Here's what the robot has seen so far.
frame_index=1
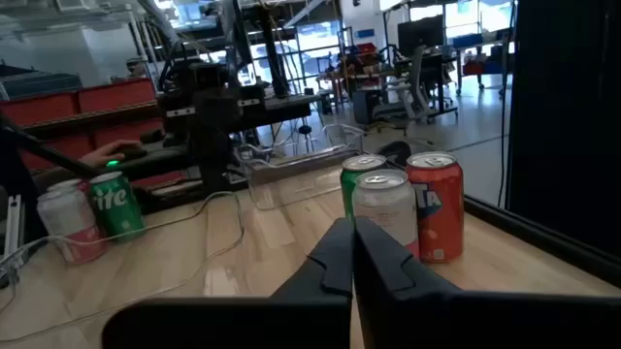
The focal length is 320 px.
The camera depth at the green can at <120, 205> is 56cm.
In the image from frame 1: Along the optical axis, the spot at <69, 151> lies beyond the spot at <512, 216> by 203cm.
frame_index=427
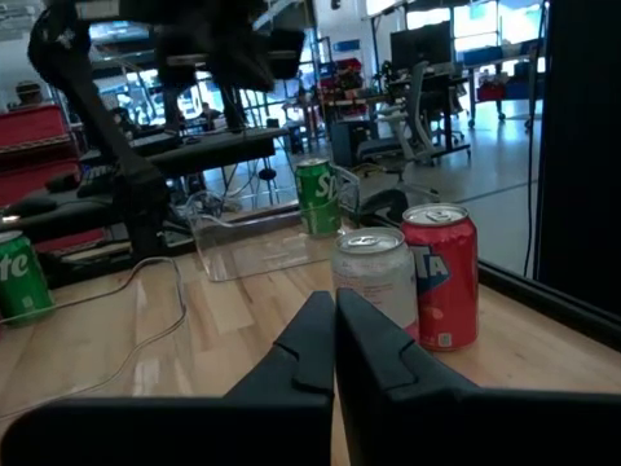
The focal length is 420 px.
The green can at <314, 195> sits 67cm from the camera.
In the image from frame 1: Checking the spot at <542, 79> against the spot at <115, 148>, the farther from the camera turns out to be the spot at <542, 79>.
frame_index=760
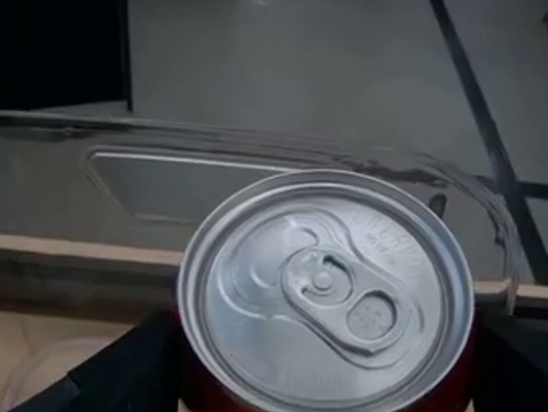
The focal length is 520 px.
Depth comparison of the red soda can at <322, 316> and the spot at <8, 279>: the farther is the spot at <8, 279>.
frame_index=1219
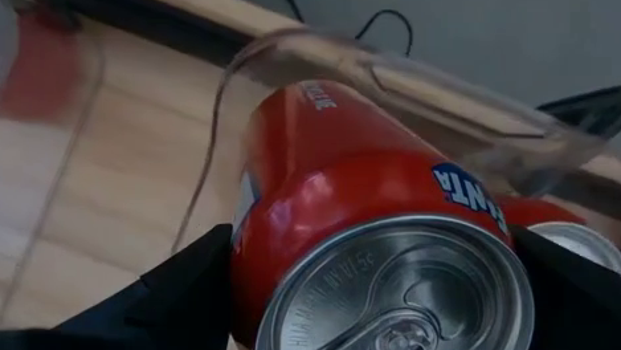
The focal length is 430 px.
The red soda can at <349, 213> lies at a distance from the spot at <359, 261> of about 1cm.
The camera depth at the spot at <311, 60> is 25cm.
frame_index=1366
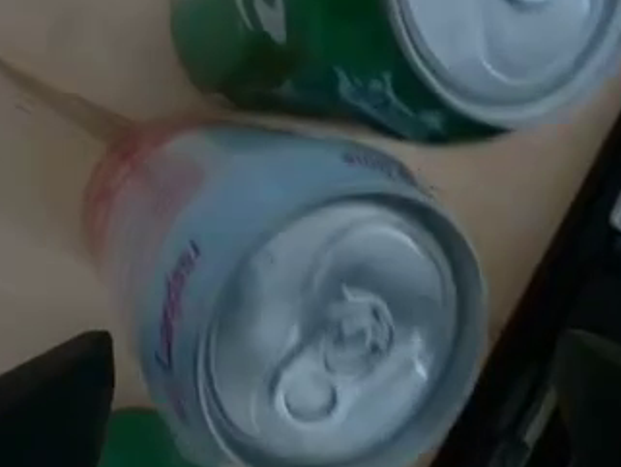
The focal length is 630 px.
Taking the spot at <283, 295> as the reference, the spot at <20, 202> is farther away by 9cm.
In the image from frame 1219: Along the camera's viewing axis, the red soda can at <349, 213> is 8cm out.
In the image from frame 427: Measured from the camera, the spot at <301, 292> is 53cm away.
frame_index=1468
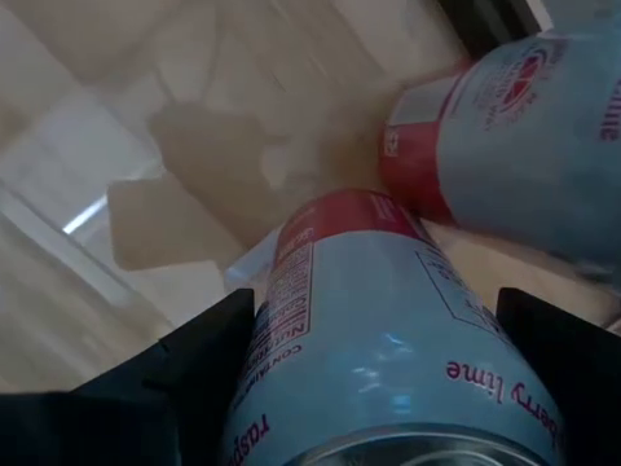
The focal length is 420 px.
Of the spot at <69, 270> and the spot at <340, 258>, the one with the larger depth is the spot at <69, 270>.
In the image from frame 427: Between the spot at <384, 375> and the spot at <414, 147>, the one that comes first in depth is the spot at <384, 375>.
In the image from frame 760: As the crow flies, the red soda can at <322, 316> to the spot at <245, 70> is 178cm.
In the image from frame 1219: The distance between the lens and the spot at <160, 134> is 26cm.
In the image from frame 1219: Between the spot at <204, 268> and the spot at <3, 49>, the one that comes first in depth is the spot at <204, 268>.
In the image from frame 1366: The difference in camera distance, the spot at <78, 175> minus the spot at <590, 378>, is 10cm.
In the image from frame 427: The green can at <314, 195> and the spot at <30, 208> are 76cm apart.
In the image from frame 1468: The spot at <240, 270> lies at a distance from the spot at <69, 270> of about 7cm.
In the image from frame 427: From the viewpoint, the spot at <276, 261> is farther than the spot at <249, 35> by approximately 15cm.
